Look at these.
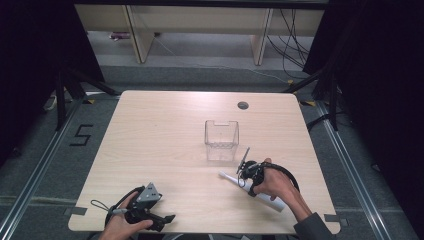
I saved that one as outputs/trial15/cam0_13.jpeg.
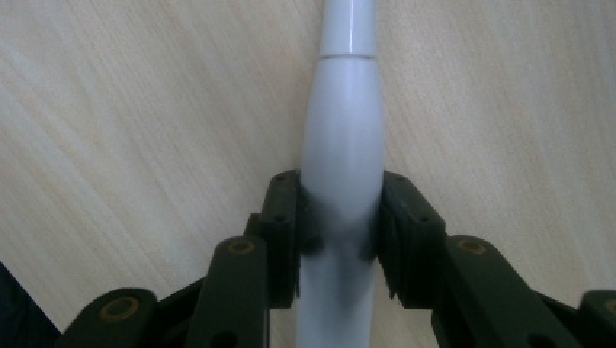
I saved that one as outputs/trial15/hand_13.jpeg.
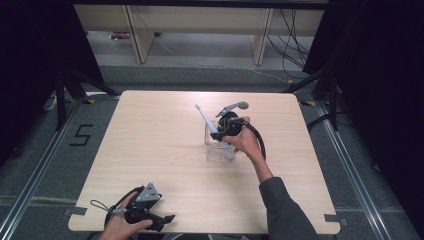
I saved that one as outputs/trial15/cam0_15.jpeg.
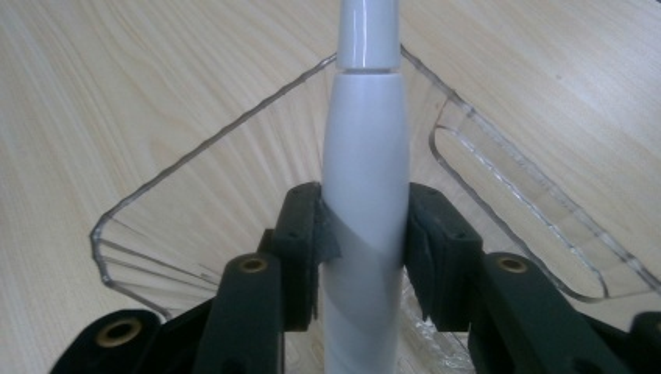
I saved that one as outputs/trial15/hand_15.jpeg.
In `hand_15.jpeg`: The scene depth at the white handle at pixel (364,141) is 8.1 centimetres.
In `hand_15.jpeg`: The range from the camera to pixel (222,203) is 19.7 centimetres.
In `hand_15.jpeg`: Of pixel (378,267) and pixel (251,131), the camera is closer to pixel (378,267).
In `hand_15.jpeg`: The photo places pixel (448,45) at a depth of 23.7 centimetres.
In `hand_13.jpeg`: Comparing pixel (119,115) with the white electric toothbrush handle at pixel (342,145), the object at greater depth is pixel (119,115).
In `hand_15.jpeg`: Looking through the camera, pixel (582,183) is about 19.3 centimetres away.
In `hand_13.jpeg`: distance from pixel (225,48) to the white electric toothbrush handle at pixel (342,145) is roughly 5.1 centimetres
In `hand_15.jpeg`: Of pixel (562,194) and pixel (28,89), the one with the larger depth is pixel (28,89).
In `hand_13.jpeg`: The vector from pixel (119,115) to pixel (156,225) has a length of 4.1 centimetres.
